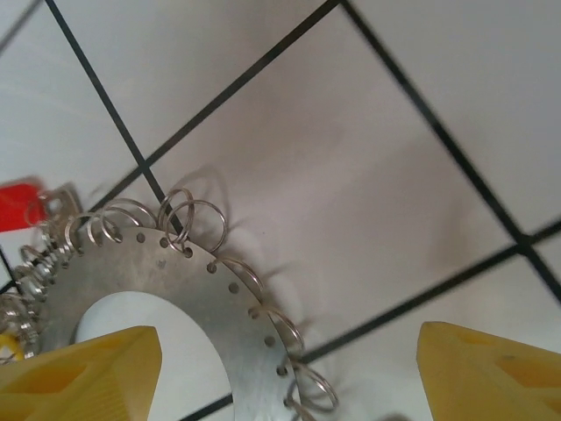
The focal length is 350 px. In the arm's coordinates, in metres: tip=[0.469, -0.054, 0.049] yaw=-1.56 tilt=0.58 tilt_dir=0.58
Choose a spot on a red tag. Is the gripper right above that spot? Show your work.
Red tag: at (22, 210)
Spot straight below the gripper: (318, 311)
Offset right in the picture ~ -0.147 m
Offset up in the picture ~ 0.041 m
Picture right, in the arm's axes = (cos(yaw), sin(yaw)) = (cos(-1.56), sin(-1.56)) = (0.011, -1.000)
Picture up, in the arm's axes = (-sin(yaw), cos(yaw)) = (1.000, 0.011)
Move = offset right * picture right + offset up * picture up = -0.147 * (0.011, -1.000) + 0.041 * (1.000, 0.011) = (0.039, 0.147) m
Target = tip + move = (0.469, -0.054) + (0.039, 0.147) = (0.508, 0.093) m
Length of the move = sqrt(0.039**2 + 0.147**2) = 0.152 m
Lined up (within 0.02 m)? 0.152 >= 0.02, so no
